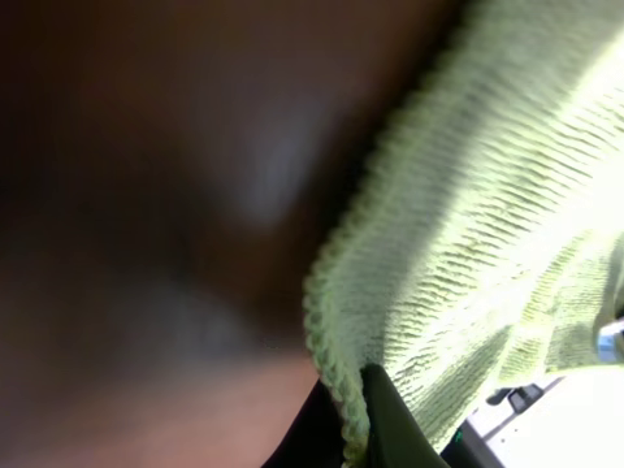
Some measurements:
Input: What is the distance between the camera and point [438, 129]?
1. 274 mm
2. 154 mm
3. 488 mm
4. 86 mm
Output: 4. 86 mm
Input: Tell me if point [265, 323] is nearer to the camera than 140 mm.
1. Yes
2. No
Output: 1. Yes
Input: Depth of point [428, 59] from the viewer?
1. 75 mm
2. 124 mm
Output: 1. 75 mm
Input: Need depth of point [568, 384] from the camera.
1. 1977 mm
2. 3100 mm
Output: 2. 3100 mm
Input: Please report the distance between the lens and point [528, 398].
1. 3196 mm
2. 2167 mm
Output: 1. 3196 mm
Input: Measured from the camera, is point [386, 421] farther than point [494, 408]?
1. No
2. Yes
Output: 1. No
